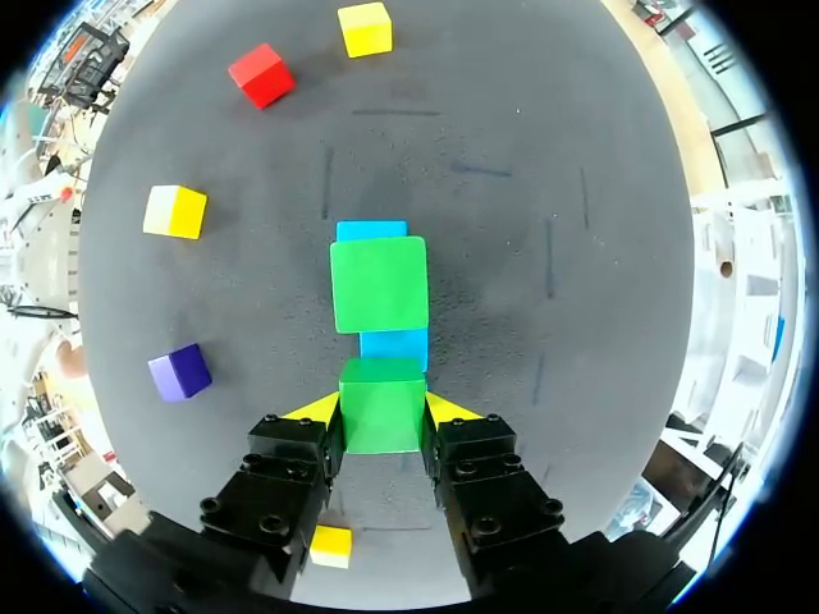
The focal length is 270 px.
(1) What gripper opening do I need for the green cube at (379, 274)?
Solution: ~3 cm
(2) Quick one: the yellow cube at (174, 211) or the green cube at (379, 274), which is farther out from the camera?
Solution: the yellow cube
